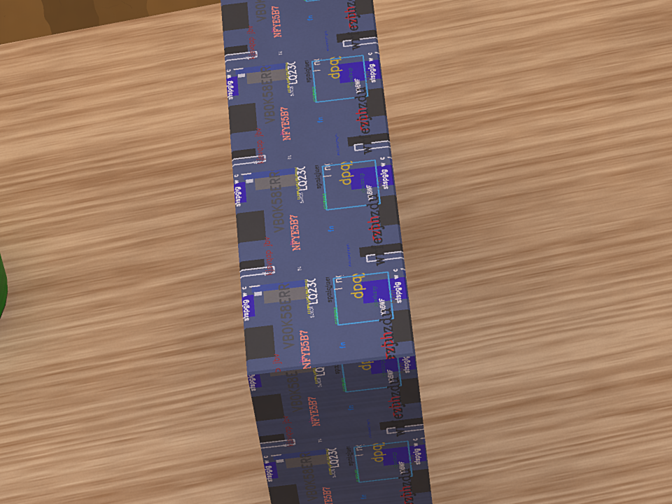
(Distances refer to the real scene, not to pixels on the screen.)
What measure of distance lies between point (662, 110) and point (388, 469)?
344 millimetres

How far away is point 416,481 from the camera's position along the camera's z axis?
1.024 m

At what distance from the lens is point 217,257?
127.2cm

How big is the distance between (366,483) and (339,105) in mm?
137

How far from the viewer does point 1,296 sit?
125.2 centimetres

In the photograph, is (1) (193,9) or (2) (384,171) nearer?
(2) (384,171)

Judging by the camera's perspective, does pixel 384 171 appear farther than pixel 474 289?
No

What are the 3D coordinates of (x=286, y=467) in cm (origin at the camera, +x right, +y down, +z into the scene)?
(-1.7, 7.5, 101.2)

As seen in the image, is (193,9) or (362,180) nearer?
(362,180)

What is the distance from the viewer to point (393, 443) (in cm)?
100.7

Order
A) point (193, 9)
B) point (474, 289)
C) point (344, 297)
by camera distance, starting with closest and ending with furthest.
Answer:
1. point (344, 297)
2. point (474, 289)
3. point (193, 9)

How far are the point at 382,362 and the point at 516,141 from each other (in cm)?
34.6

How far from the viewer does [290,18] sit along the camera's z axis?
1.078m

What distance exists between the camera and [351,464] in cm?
101.4

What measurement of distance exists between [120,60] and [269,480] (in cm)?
38.7

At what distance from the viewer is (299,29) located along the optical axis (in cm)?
107.4

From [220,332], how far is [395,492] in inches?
9.18

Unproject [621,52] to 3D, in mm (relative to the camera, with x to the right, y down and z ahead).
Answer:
(131, -91, 1330)

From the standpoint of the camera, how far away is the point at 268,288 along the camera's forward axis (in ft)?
3.262

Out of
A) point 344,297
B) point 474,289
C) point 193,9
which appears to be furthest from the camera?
point 193,9

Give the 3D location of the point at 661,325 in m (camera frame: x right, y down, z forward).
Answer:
(0.137, 0.031, 1.225)

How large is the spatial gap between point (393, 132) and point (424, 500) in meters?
0.312

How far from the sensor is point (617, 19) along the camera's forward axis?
1.344 metres
